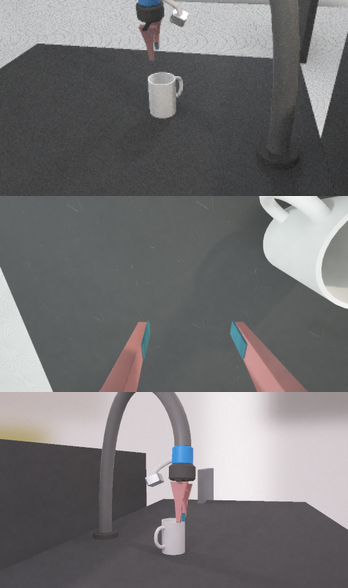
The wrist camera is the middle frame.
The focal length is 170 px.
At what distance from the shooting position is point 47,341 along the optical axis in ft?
0.987

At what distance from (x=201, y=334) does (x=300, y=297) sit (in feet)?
0.441

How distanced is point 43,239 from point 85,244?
0.060m

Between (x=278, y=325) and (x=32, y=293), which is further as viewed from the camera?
(x=32, y=293)

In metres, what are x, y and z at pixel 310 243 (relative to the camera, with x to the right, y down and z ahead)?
(0.087, -0.032, 0.109)

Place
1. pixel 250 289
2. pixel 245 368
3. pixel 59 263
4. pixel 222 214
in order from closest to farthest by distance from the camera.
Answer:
pixel 222 214 < pixel 250 289 < pixel 59 263 < pixel 245 368

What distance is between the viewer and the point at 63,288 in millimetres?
252

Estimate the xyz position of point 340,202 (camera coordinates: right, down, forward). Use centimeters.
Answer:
(10.3, -5.7, 10.5)

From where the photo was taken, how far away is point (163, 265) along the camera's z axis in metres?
0.216

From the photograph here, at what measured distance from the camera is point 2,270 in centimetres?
25.4

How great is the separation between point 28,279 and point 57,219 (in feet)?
0.360

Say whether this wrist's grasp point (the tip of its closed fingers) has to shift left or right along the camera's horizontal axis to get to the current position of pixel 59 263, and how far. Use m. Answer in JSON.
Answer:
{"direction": "left", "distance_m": 0.170}

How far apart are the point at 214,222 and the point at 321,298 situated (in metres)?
0.158

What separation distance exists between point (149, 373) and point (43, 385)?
7.584 feet

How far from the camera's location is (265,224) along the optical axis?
0.182m

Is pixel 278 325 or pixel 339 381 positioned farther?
pixel 339 381

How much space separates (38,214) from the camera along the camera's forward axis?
21.3 cm

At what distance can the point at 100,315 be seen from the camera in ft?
0.859

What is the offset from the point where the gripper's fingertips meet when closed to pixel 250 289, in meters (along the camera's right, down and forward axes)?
(0.084, -0.028, 0.099)

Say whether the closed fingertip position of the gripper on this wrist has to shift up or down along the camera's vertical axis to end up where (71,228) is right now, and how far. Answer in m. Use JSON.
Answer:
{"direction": "up", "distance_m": 0.104}

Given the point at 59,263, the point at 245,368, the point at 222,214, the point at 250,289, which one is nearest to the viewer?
the point at 222,214

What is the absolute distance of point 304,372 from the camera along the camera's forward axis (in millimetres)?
250

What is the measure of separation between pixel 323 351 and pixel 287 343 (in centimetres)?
4.7

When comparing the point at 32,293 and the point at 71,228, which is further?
the point at 32,293

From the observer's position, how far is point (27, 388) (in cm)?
196.8

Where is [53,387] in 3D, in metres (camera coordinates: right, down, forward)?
(-0.247, 0.192, 0.352)

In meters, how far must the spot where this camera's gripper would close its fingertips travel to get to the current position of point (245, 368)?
0.202
